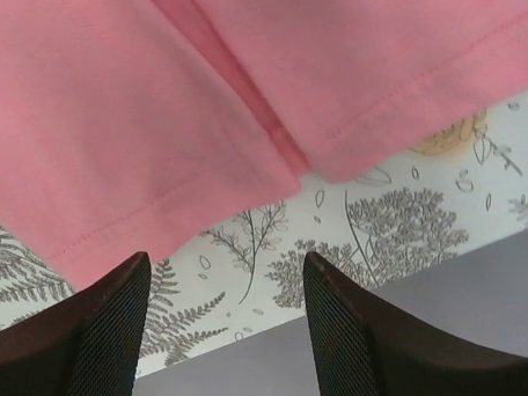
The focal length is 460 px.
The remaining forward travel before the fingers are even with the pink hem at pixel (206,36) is five centimetres.
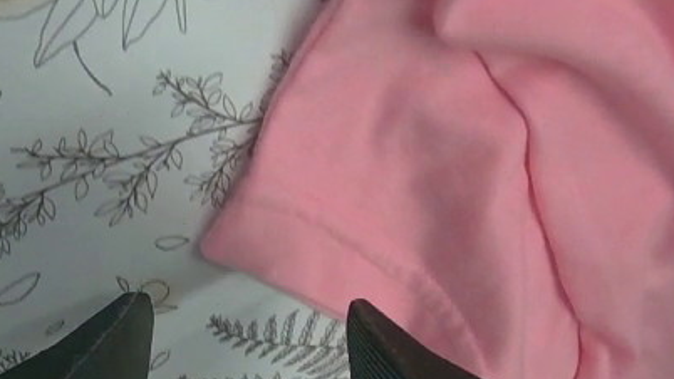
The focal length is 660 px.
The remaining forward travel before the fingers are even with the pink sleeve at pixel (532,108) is four centimetres.
